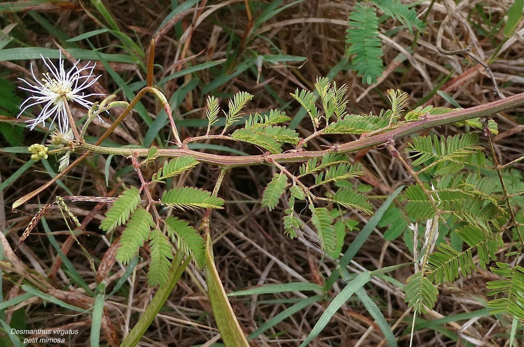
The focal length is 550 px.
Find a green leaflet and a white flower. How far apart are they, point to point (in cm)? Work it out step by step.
Green leaflet: pixel (443, 149), depth ≈ 18.9 cm
White flower: pixel (59, 90), depth ≈ 16.5 cm
Gap across the image ≈ 12.5 cm
Depth gap = 18.9 - 16.5 = 2.4 cm
Total distance = sqrt(gap across the image^2 + depth gap^2) = sqrt(12.5^2 + 2.4^2) = 12.7 cm
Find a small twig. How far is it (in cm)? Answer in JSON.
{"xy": [145, 189], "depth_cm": 17.0}
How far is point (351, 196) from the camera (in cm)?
18.8
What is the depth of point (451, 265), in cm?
18.4
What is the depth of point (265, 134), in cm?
18.7
